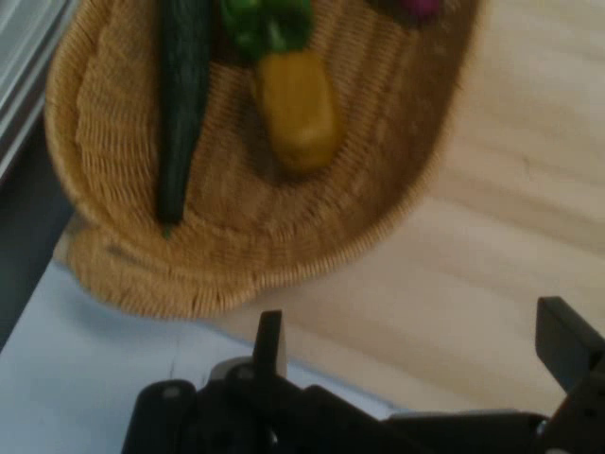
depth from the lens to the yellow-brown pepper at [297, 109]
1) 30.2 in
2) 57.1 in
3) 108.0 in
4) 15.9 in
4
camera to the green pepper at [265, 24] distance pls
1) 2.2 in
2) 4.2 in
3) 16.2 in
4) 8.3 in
3
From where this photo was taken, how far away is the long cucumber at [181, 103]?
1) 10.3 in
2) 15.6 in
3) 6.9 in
2
